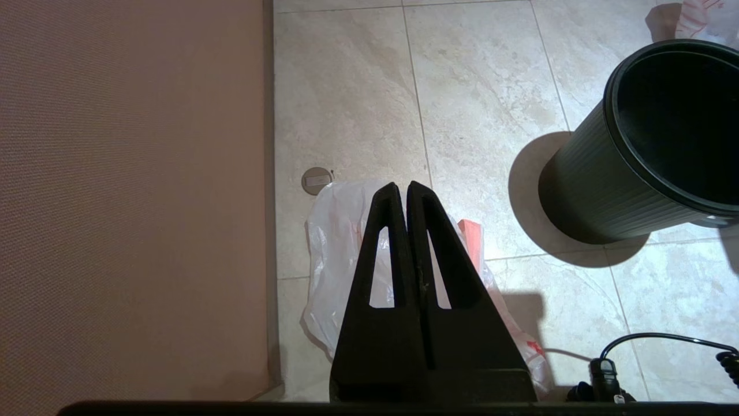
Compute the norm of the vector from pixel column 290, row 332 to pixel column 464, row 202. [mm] around 402 millimetres
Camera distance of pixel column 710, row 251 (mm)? around 702 millimetres
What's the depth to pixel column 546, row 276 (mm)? around 687 millimetres
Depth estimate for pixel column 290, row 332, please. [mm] around 631 millimetres
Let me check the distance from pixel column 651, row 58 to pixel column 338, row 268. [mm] around 555 millimetres
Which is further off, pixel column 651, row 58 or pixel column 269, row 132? pixel column 269, row 132
